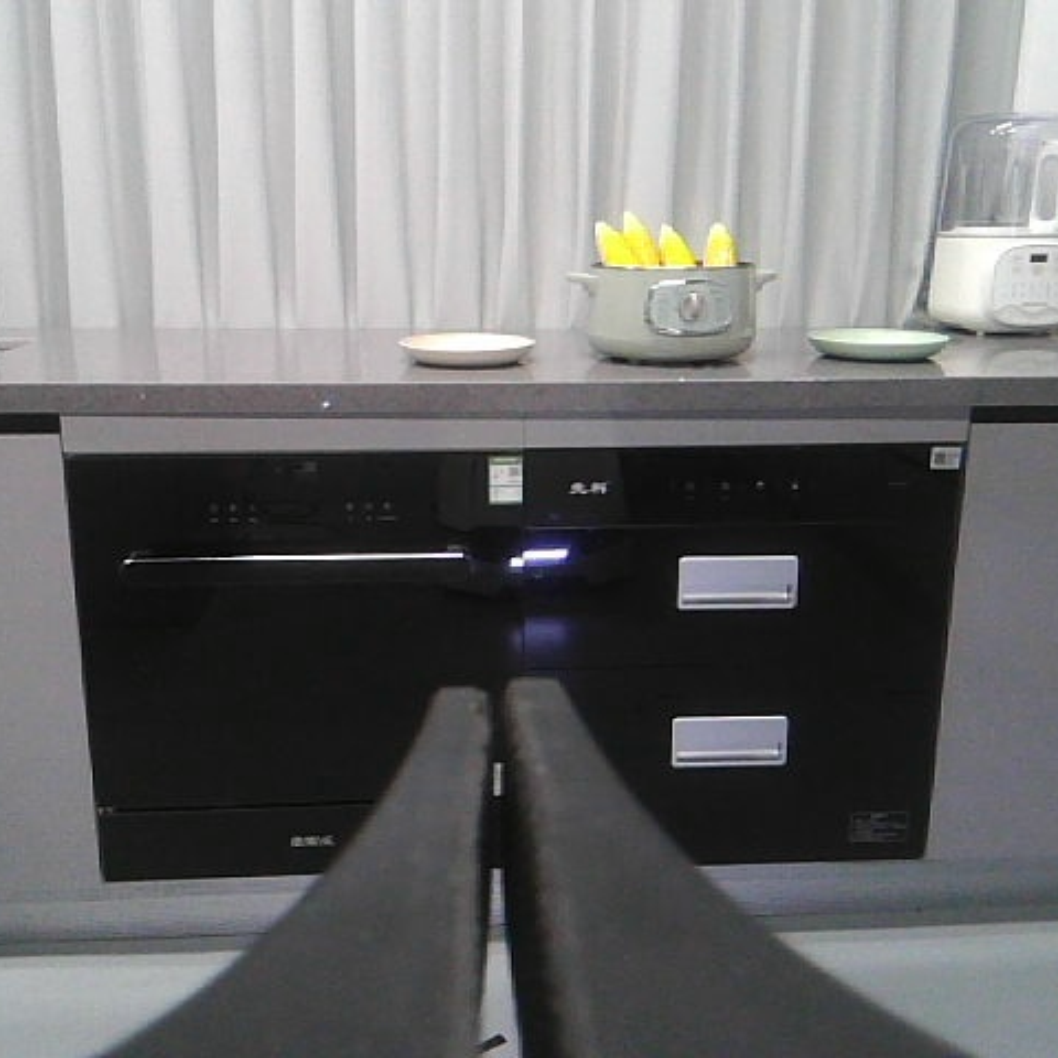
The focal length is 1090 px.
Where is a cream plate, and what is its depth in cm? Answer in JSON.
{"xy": [468, 344], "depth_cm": 163.7}
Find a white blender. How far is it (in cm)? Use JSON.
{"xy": [1003, 228], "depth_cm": 185.9}
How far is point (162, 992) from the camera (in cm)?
150.7
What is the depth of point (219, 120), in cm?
190.3
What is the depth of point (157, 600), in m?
1.41
